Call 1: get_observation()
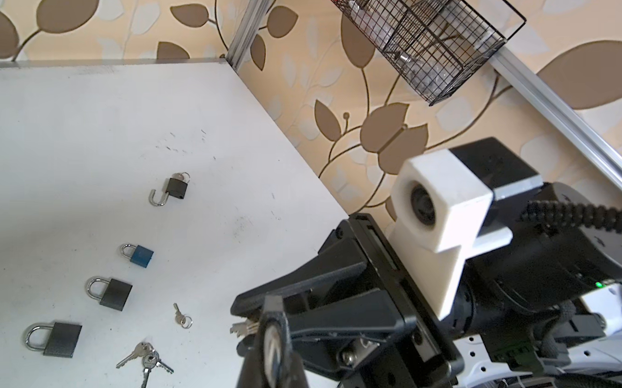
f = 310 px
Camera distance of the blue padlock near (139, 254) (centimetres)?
Maybe 41.2 centimeters.

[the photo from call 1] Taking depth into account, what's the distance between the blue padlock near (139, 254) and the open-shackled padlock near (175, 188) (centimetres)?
That's roughly 13.1 centimeters.

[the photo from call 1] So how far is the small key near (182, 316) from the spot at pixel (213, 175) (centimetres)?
Somewhere around 26.2 centimeters.

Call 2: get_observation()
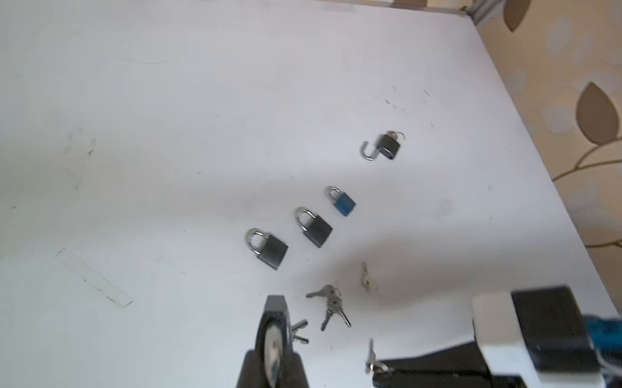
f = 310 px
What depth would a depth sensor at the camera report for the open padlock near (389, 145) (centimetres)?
51.3 centimeters or so.

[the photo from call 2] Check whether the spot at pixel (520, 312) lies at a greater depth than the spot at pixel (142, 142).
No.

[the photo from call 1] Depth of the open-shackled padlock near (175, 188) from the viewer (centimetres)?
That's 50.6 centimeters.

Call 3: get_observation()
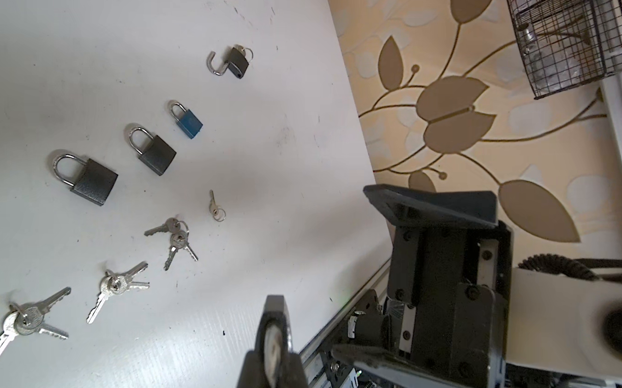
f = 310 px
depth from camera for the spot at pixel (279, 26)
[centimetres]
55.1 centimeters or so.

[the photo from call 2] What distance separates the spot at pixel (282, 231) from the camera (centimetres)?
About 40.4 centimeters from the camera.

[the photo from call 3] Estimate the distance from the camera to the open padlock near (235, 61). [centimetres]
Maybe 43.0 centimeters.

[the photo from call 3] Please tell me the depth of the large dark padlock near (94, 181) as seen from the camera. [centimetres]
I'd estimate 25.8 centimeters.

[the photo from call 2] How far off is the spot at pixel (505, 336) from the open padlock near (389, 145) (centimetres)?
Looks like 37.2 centimeters.

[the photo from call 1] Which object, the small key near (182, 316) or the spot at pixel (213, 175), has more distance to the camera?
The spot at pixel (213, 175) is the farther one.

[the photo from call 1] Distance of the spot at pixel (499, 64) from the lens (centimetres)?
Roughly 57.0 centimeters from the viewpoint.

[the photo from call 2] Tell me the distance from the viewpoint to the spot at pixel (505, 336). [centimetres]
Maybe 16.9 centimeters.

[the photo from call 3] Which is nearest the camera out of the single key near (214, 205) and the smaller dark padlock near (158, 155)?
The smaller dark padlock is nearer the lens.

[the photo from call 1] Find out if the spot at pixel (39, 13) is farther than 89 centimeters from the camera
No.

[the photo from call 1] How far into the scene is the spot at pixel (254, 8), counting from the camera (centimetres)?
About 79.1 centimeters from the camera.

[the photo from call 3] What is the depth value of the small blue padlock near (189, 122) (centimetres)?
Approximately 35.1 centimeters.

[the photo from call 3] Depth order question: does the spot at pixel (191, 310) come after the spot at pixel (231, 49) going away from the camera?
No.

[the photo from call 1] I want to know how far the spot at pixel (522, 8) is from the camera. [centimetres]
Somewhere near 55.6 centimeters.

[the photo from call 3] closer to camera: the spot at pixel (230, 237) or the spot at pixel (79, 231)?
Going with the spot at pixel (79, 231).

